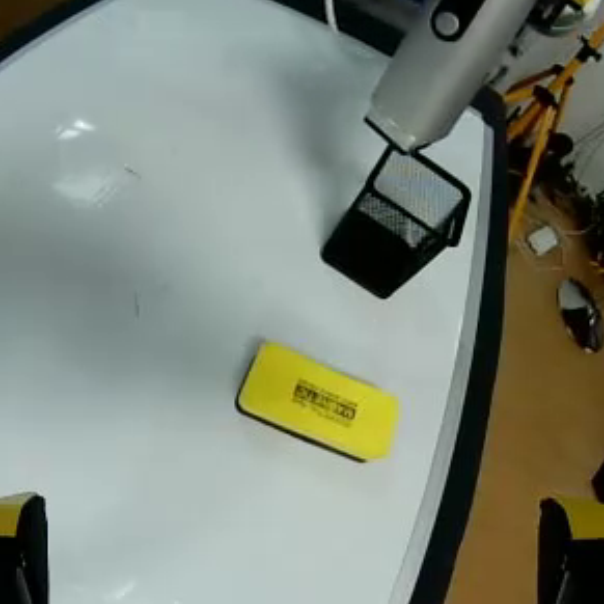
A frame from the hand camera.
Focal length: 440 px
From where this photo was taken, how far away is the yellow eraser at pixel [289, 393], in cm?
Around 28.8 centimeters.
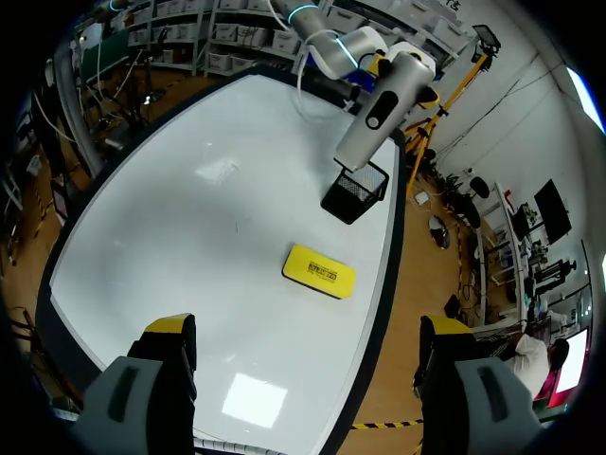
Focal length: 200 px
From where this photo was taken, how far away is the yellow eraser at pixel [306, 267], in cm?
Around 28.9 centimeters.
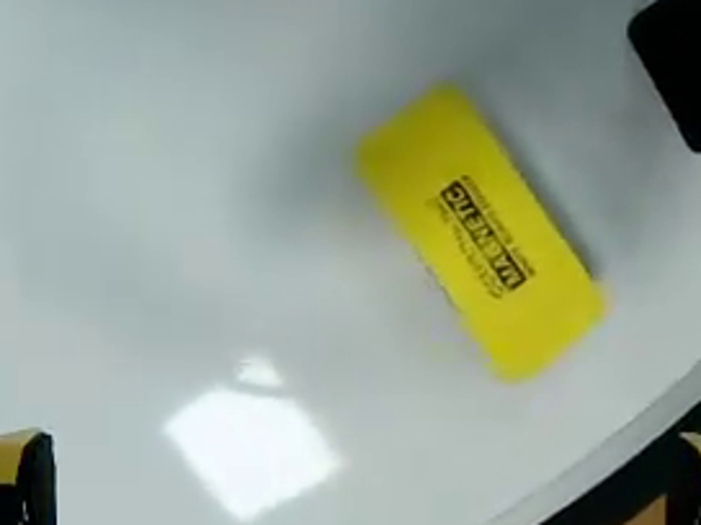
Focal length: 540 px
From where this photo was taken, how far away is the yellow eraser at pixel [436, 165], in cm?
Around 20.0 centimeters.
